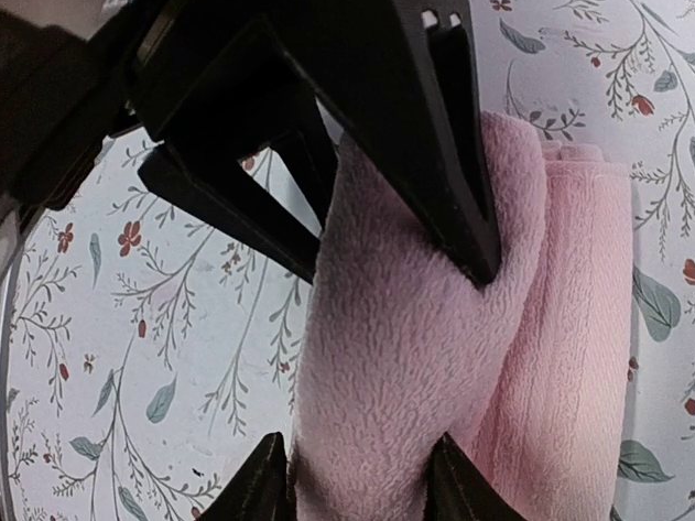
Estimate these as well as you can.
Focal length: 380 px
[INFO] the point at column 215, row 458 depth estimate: 13cm
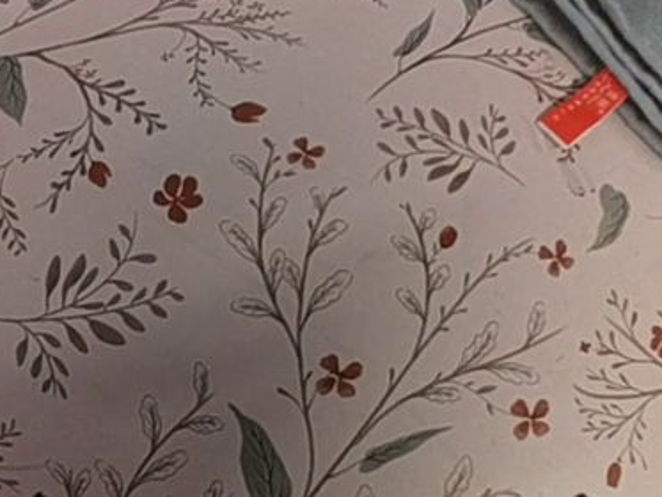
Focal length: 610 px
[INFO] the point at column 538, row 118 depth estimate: 21cm
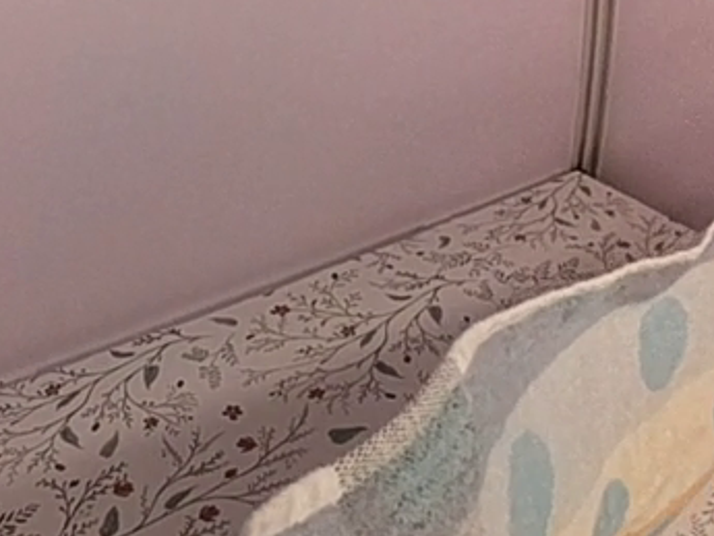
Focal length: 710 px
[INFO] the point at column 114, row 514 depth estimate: 49cm
